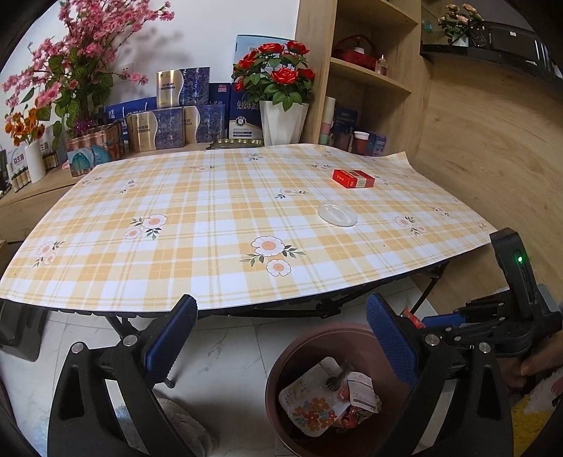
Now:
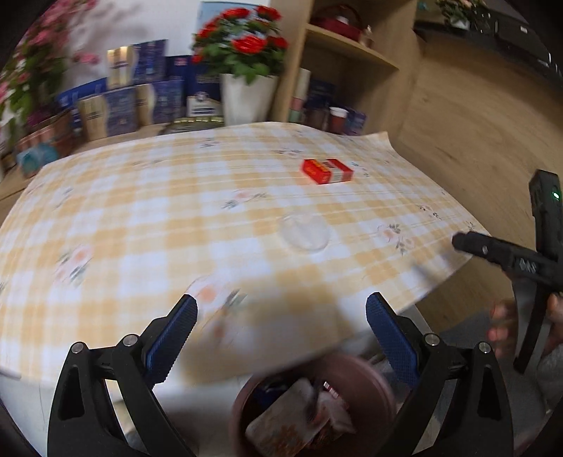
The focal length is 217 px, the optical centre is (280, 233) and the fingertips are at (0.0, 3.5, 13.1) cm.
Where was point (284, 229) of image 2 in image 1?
[323, 212]
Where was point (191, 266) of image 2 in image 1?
[254, 230]
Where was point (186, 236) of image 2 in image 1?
[248, 212]
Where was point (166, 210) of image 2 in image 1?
[228, 196]
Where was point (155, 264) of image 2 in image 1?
[225, 227]
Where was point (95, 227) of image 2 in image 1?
[165, 204]
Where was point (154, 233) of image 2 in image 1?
[221, 209]
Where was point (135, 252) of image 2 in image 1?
[206, 220]
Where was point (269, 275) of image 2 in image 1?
[315, 237]
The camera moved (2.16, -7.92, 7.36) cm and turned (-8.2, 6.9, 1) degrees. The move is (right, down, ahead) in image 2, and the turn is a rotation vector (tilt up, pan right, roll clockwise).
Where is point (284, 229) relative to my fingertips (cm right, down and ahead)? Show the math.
Same point in image 1: (323, 212)
Lens distortion: small
With the camera's turn undone = (323, 212) rotated by (8.2, -6.9, -1) degrees = (296, 180)
Shift in y = 180 - 229 = -49 px
Pixels from centre = 180 - 233 = -53 px
Depth = (focal length * move down - pixels from centre * move ahead) / shift = (217 * (-7.92) - (-53) * 7.36) / (-49) = (-1718.64 - (-390.08)) / (-49) = -1328.56 / (-49) = 27.1 cm
Right of the camera = (x - centre x) * depth / focal length = (284 - 280) * 27.1 / 217 = 0.5 cm
Down from the camera = (y - centre y) * depth / focal length = (229 - 233) * 27.1 / 217 = -0.5 cm
From the fingertips = (right, down, depth) - fingertips = (0.5, -0.5, 27.1) - (0.0, 3.5, 13.1) = (0.5, -4.0, 14.0) cm
Between the fingers? no
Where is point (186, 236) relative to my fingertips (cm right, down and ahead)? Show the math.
Same point in image 1: (248, 212)
Lens distortion: small
With the camera's turn undone = (248, 212) rotated by (8.2, -6.9, -1) degrees = (219, 180)
Shift in y = 180 - 236 = -56 px
Pixels from centre = 180 - 233 = -53 px
Depth = (focal length * move down - pixels from centre * move ahead) / shift = (217 * (-7.92) - (-53) * 7.36) / (-56) = (-1718.64 - (-390.08)) / (-56) = -1328.56 / (-56) = 23.7 cm
Right of the camera ≈ -11.0 cm
Down from the camera ≈ 0.4 cm
From the fingertips = (right, down, depth) - fingertips = (-11.0, 0.4, 23.7) - (0.0, 3.5, 13.1) = (-11.0, -3.1, 10.6) cm
Between the fingers? no
